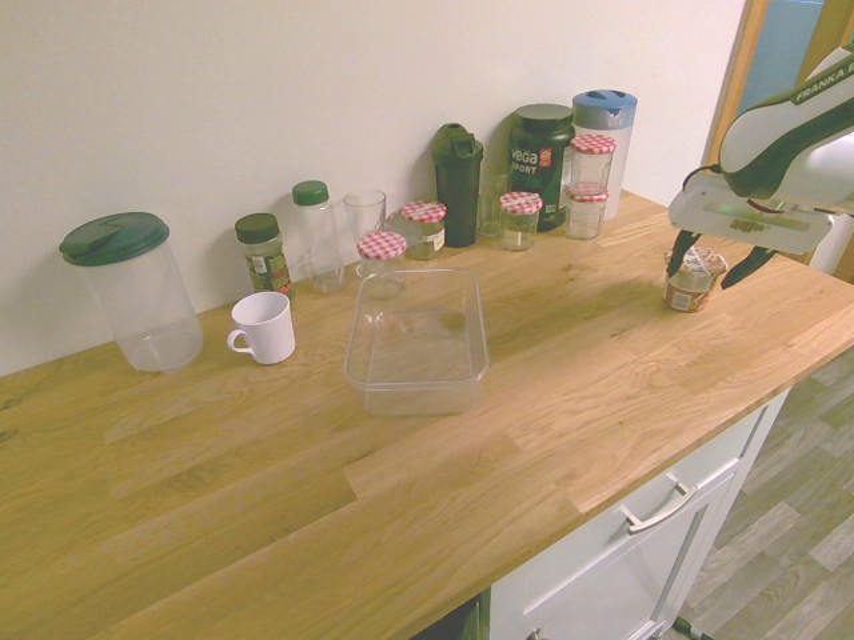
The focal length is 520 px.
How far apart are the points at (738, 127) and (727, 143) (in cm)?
1.7
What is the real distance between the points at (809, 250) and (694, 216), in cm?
16.6
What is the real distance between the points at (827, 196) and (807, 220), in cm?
18.4
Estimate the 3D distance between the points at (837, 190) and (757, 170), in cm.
8.2
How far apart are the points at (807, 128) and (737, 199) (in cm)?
22.4
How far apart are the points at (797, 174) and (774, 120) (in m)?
0.06
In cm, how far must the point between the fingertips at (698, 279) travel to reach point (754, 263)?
7.8
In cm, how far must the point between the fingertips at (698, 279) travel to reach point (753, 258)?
8.2
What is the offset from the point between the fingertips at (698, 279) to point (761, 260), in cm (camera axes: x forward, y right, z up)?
-6.1, 5.8, 2.2
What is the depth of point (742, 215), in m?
0.69
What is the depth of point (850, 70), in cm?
42.8
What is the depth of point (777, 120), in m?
0.49
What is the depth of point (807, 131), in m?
0.46
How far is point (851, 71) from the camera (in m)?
0.43
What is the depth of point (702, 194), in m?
0.68
